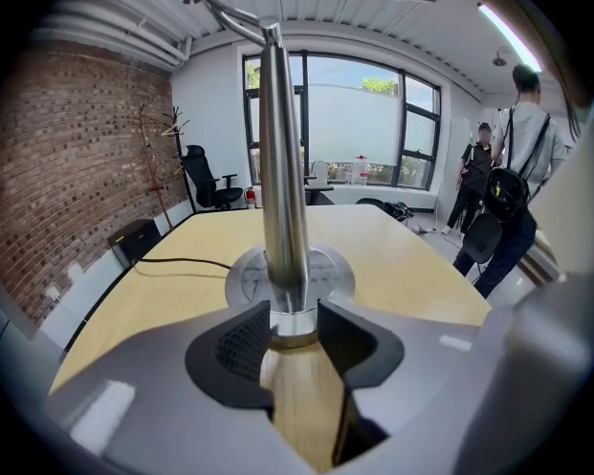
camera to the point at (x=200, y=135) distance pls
Approx. 1.63 m

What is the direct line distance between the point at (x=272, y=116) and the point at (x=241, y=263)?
Approx. 0.16 m

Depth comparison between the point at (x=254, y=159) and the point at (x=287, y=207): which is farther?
The point at (x=254, y=159)

